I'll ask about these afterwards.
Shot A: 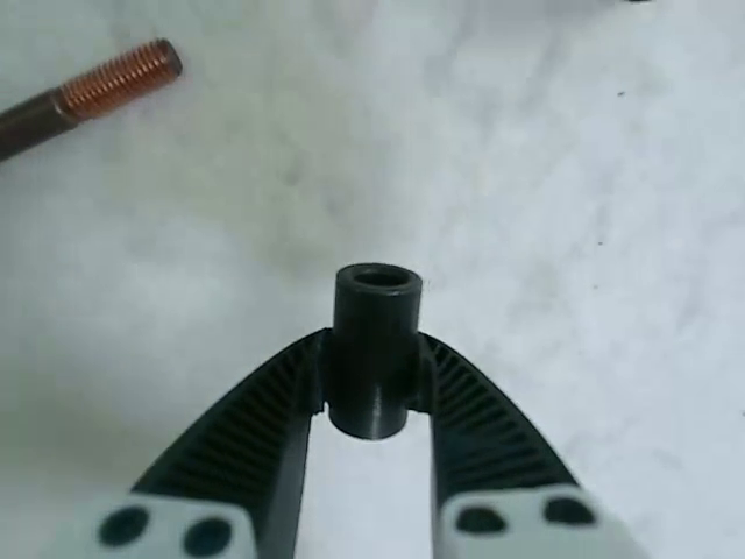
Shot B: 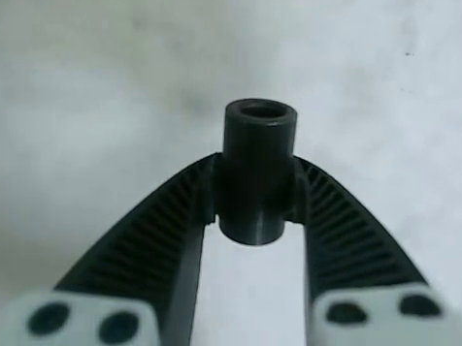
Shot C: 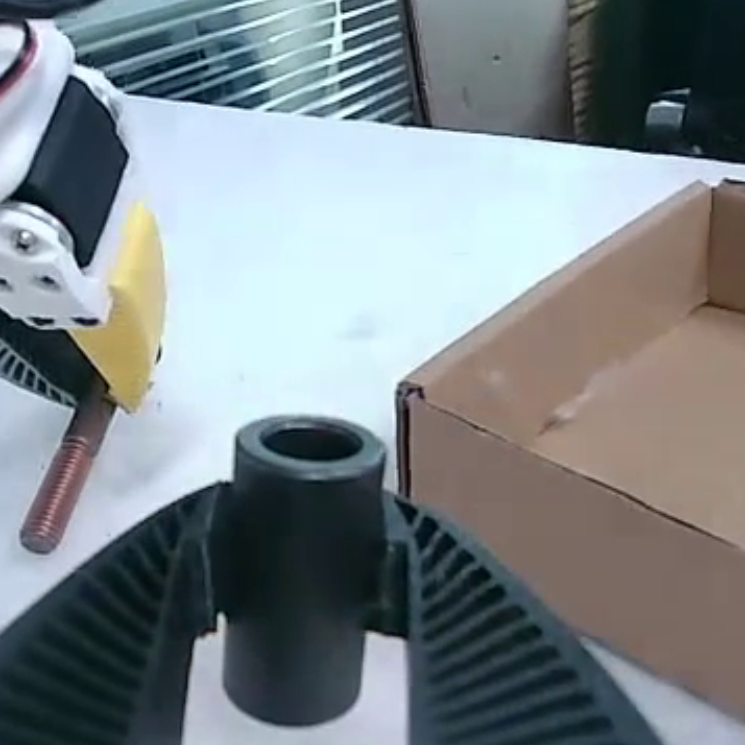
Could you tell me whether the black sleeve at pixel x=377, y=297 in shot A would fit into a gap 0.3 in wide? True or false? False.
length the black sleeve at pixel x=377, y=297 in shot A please 1.6 in.
